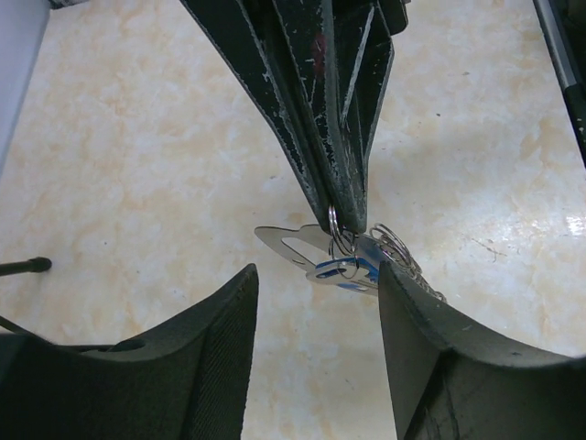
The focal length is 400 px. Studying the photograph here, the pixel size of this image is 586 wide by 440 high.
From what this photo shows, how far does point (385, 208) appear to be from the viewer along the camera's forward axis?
0.39m

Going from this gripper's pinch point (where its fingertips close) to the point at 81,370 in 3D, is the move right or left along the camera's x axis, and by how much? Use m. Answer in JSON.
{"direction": "left", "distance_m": 0.033}

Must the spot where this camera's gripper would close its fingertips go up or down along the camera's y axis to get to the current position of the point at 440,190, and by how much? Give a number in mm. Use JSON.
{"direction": "up", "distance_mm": 48}

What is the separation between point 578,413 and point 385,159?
0.39 metres

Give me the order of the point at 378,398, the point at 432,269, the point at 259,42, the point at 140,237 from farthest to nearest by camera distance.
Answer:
the point at 140,237 → the point at 432,269 → the point at 378,398 → the point at 259,42

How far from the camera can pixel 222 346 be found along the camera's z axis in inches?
3.52

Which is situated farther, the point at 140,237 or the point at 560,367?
the point at 140,237

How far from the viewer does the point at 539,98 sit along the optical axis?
378 mm

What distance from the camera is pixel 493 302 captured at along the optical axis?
0.33 meters

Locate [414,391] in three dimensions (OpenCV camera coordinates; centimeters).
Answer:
(2.7, 3.8, 8.6)

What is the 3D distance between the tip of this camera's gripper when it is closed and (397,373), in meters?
0.05

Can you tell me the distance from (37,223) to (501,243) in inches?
21.29

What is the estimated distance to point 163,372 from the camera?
0.189 ft

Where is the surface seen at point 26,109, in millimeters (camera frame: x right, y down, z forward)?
(-399, -165, 616)

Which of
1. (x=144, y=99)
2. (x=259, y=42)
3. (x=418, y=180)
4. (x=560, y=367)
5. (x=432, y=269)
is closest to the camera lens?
(x=560, y=367)

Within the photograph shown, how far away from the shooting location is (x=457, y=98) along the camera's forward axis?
0.41 meters

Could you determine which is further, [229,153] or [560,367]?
[229,153]

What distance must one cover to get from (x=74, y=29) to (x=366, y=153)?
0.69 m

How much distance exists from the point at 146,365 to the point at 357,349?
31.9 centimetres

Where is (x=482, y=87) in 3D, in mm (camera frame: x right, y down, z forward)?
(200, -139, 401)

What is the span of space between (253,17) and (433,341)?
0.10m

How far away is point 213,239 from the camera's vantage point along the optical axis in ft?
1.42

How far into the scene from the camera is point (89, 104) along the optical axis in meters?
0.58

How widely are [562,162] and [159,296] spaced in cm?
42.2

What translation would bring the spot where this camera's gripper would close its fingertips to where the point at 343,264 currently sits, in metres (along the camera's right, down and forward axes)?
(0.009, -0.002, 0.002)

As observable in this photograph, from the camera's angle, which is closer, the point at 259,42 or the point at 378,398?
the point at 259,42

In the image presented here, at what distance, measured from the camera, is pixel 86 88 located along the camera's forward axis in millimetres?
591
